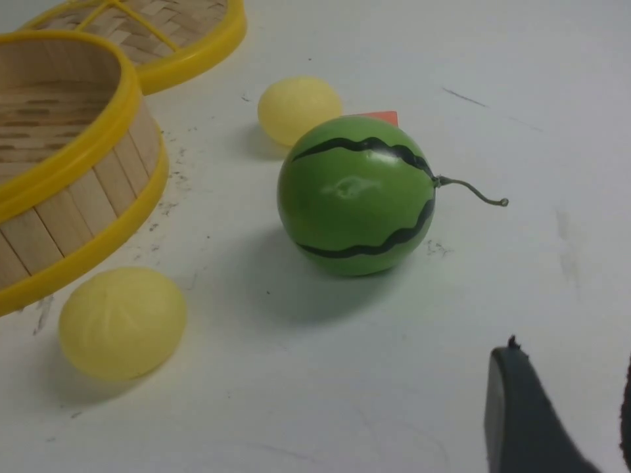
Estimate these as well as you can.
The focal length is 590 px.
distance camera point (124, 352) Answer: about 259 millimeters
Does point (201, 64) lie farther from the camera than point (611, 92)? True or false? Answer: true
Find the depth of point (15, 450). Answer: about 257 millimeters
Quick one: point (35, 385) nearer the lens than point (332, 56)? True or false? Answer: true
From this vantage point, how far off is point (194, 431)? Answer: about 250 millimeters
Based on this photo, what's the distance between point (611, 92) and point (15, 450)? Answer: about 397 millimeters
